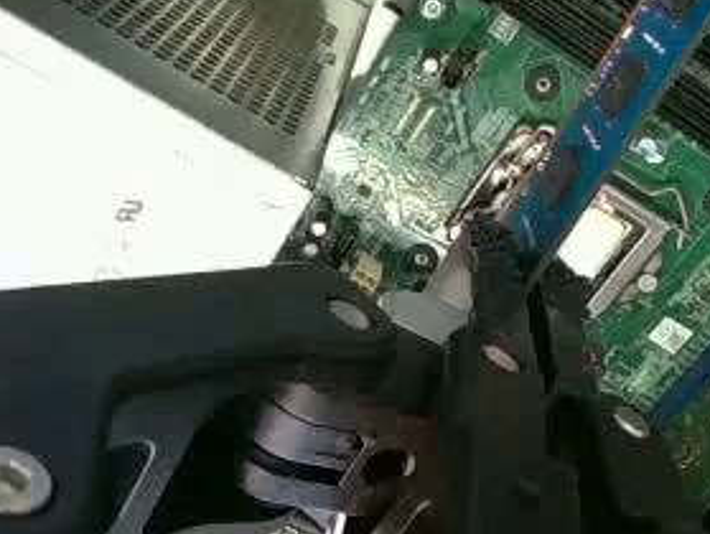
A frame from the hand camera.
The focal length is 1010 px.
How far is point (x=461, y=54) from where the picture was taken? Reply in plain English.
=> That's 0.325 metres.
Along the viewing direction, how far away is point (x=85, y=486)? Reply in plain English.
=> Roughly 0.075 metres.
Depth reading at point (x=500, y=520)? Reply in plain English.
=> The camera is 0.085 metres from point (x=500, y=520).
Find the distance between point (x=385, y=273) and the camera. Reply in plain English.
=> It's about 0.367 metres away.
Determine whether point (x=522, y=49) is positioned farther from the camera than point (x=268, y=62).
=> Yes
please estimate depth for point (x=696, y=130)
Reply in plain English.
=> 0.327 metres or so.
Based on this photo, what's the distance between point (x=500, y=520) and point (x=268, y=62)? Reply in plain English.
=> Roughly 0.178 metres in a straight line.
